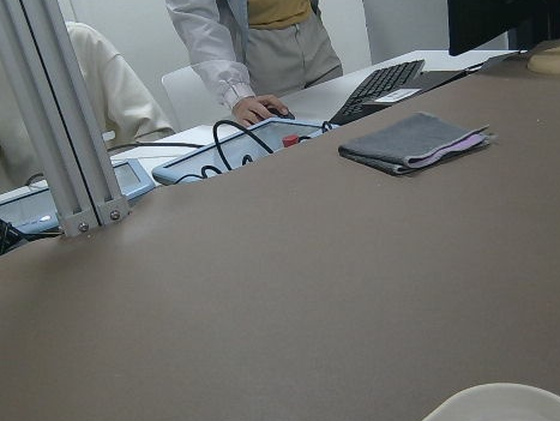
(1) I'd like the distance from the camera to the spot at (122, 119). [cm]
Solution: It's about 148.2 cm away.
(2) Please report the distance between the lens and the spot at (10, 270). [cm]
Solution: Depth: 53.0 cm.
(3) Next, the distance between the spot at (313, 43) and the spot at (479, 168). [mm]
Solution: It comes to 1165 mm.
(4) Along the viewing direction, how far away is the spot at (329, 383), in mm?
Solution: I'd estimate 304 mm.
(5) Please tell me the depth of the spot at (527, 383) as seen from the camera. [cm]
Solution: Approximately 27.4 cm.
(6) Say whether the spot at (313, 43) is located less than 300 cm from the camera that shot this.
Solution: Yes.
